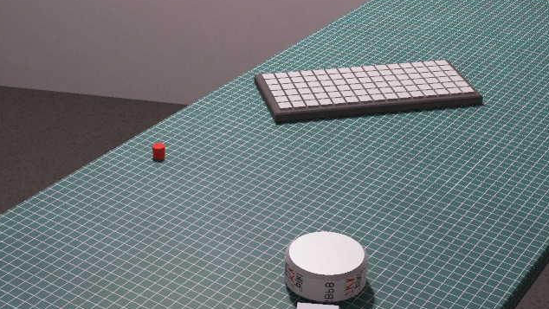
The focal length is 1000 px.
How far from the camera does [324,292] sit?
996mm

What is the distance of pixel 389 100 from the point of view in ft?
4.544

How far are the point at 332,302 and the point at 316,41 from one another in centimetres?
67.8

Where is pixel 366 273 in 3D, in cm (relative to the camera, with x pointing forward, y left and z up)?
(102.8, -9.5, -12.3)

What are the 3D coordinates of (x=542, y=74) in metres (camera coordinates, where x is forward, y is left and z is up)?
(1.508, -0.405, 0.120)

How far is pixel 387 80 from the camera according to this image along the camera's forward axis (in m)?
1.437

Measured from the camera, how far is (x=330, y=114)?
4.470ft

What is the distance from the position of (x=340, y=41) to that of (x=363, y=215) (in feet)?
1.693

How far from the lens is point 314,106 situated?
4.466ft

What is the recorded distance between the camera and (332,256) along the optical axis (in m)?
1.018

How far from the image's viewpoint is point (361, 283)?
1.013 meters

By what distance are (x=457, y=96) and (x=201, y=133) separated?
367 mm

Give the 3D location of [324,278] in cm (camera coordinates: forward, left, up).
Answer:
(98.9, -4.9, -12.2)

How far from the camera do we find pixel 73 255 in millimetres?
1070

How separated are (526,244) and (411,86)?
37.8 centimetres

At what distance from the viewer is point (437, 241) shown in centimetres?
110.8
